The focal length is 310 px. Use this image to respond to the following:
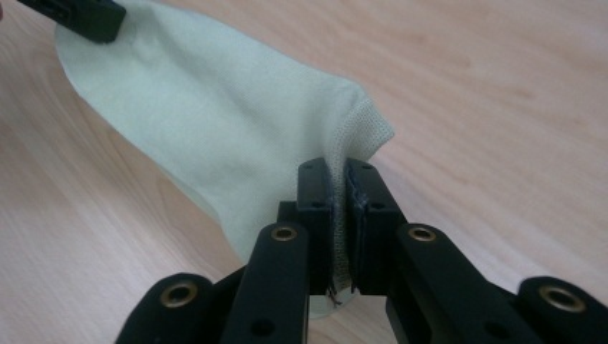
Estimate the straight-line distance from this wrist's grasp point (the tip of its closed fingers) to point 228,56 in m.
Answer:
0.066

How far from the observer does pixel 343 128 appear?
0.326 ft

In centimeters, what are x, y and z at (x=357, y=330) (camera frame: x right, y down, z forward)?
(2.8, 8.1, 15.9)

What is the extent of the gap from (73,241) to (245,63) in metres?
0.151

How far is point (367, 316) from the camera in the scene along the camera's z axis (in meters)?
0.162

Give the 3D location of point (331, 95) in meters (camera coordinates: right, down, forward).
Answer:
(0.010, -0.026, 0.108)

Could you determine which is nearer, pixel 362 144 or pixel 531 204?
pixel 362 144

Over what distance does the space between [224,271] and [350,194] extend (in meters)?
0.114

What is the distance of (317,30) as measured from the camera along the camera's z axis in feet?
0.850

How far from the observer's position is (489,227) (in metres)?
0.182

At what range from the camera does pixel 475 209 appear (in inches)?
7.35

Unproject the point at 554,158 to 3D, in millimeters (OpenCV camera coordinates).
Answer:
(164, -9, 203)

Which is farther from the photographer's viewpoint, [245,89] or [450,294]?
[245,89]

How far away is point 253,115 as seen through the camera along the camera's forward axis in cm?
12.2

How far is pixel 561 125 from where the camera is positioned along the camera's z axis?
0.702 feet

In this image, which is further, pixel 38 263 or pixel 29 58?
pixel 29 58

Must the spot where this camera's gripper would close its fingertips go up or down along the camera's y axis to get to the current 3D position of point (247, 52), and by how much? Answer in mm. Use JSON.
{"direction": "up", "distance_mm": 54}

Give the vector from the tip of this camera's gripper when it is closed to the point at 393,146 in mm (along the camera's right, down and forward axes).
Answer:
(51, -23, 95)

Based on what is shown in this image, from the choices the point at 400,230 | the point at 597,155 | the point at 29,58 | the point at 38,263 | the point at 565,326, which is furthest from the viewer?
the point at 29,58

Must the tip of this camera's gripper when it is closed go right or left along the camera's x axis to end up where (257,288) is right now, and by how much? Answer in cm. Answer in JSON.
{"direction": "left", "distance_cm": 1.7}

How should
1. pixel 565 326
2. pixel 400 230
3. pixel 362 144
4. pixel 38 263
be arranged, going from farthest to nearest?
pixel 38 263
pixel 362 144
pixel 400 230
pixel 565 326

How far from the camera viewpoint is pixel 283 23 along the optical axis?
0.264 metres

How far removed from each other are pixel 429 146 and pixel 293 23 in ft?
0.505

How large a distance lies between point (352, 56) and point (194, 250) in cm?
18.2

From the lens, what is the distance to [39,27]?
0.869 feet

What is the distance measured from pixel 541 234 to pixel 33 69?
1.230 ft

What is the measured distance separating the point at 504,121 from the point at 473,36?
85 millimetres
